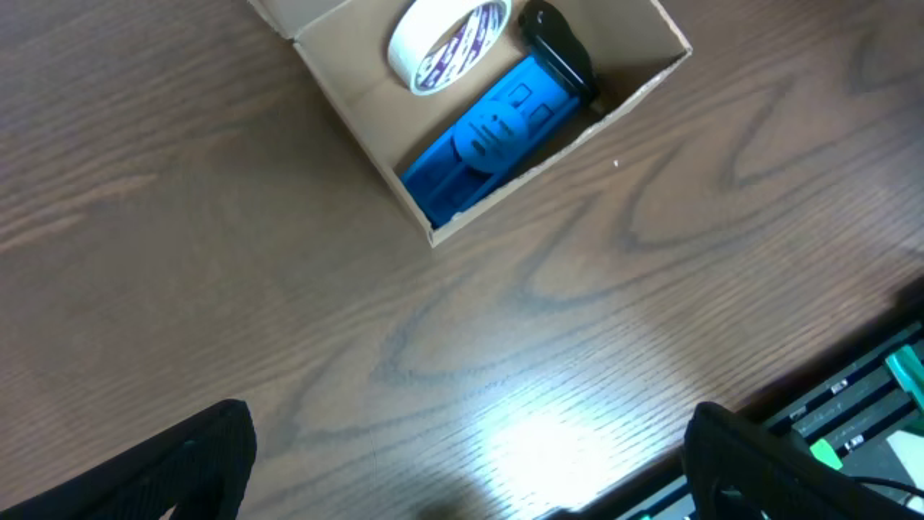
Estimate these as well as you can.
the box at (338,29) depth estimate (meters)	0.281
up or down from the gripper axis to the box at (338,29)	up
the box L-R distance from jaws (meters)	left 0.077
